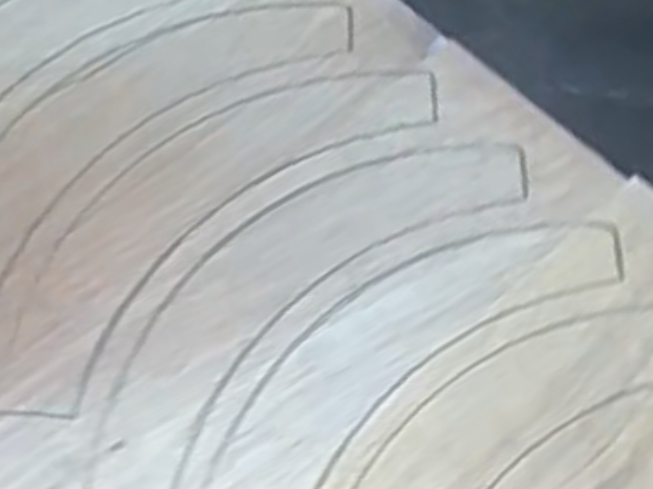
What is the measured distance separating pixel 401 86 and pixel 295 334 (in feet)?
0.38

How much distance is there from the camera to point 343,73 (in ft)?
1.45

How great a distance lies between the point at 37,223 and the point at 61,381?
6.1cm

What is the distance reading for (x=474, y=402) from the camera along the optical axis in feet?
1.23

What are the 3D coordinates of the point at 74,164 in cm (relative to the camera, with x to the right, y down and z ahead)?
(-9.1, -2.8, 40.4)

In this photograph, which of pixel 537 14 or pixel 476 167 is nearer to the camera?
pixel 476 167

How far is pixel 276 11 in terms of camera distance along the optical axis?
1.488 feet

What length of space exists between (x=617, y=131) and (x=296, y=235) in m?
0.23

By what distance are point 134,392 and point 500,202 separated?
15.0 centimetres

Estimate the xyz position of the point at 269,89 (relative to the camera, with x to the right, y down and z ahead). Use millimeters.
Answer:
(-23, -58, 433)

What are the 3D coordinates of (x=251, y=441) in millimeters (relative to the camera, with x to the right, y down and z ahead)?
(-25, 63, 359)

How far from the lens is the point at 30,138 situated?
0.41 meters

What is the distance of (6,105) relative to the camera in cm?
41.7

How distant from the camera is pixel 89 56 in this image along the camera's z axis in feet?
1.41

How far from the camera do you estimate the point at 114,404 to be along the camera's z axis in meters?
0.36

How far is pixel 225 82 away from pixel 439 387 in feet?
0.47

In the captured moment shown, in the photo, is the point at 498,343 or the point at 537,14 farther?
the point at 537,14

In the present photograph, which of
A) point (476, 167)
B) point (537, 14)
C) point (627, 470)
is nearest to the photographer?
point (627, 470)

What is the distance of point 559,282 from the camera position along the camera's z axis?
404mm

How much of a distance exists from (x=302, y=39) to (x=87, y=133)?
93 millimetres

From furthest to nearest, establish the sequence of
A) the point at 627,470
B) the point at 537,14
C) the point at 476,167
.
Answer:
1. the point at 537,14
2. the point at 476,167
3. the point at 627,470

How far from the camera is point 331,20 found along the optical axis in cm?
45.2
